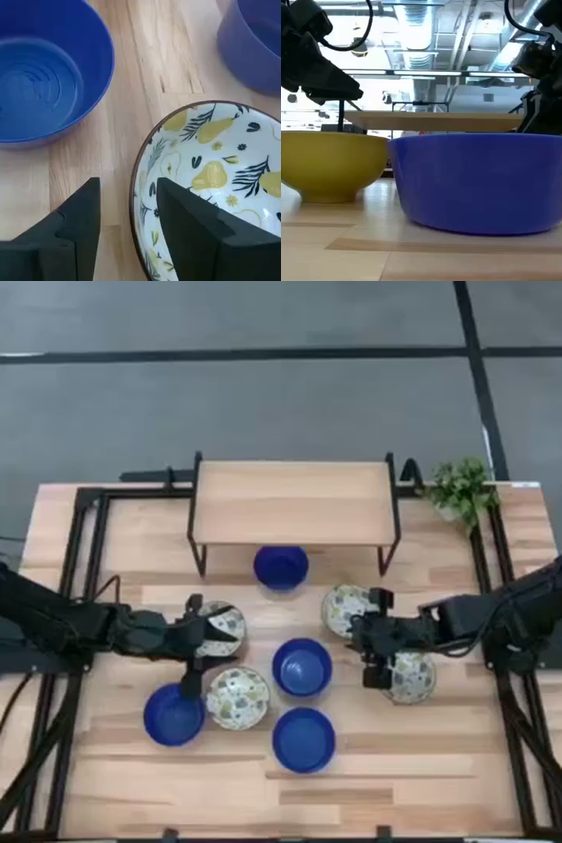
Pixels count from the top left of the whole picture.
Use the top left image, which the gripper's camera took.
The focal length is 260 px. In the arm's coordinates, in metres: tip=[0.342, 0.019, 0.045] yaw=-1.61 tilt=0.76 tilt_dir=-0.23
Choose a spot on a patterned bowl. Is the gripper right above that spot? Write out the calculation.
Patterned bowl: pixel (236, 176)
Going straight down, the gripper lands at: (105, 203)
Offset right in the picture ≈ 0.091 m
Offset up in the picture ≈ 0.021 m
Picture right, in the arm's axes = (cos(yaw), sin(yaw)) = (cos(-1.61), sin(-1.61)) = (-0.039, -0.999)
Picture up, in the arm's axes = (-sin(yaw), cos(yaw)) = (0.999, -0.039)
Move = offset right × picture right + offset up × picture up = 0.091 × (-0.039, -0.999) + 0.021 × (0.999, -0.039) = (0.017, -0.092) m
Target = tip + move = (0.342, 0.019) + (0.017, -0.092) = (0.359, -0.073) m
Distance to move = √(0.017² + (-0.092)²) = 0.094 m
Lined up (within 0.02 m)? 0.094 ≥ 0.02, so no
